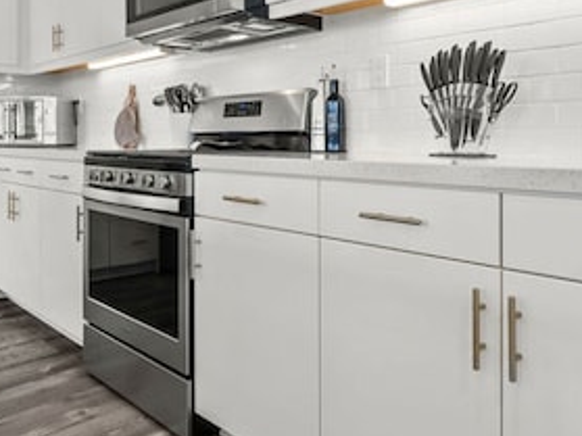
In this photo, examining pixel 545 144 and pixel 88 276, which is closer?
pixel 545 144

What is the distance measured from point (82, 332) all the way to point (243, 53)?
4.66 feet

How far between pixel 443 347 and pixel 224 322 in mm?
776

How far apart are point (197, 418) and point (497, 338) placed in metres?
1.17

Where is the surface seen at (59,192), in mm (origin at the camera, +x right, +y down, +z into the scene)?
(-1119, -131, 2853)

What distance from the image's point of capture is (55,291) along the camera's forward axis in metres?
2.94

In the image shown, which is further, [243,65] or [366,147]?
[243,65]

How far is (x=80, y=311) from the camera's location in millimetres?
2726

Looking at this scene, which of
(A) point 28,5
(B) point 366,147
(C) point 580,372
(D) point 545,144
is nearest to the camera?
(C) point 580,372

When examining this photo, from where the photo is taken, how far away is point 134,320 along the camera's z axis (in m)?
2.26

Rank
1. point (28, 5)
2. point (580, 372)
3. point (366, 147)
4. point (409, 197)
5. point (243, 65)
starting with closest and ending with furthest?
point (580, 372) < point (409, 197) < point (366, 147) < point (243, 65) < point (28, 5)

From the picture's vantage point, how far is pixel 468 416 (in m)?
1.31

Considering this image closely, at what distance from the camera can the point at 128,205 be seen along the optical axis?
7.31 ft

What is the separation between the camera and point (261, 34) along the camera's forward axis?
231 centimetres

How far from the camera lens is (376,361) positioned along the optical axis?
4.85 ft

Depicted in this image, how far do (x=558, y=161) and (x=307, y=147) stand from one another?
0.92m

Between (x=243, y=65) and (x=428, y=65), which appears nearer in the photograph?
(x=428, y=65)

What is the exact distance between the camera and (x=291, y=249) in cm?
166

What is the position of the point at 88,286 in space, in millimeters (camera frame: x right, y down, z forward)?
(-857, 277, 2556)

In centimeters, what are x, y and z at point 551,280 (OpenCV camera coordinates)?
(48, 11, 115)

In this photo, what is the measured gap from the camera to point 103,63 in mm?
3361

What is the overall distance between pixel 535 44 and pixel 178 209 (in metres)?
1.20

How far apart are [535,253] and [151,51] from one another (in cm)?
231
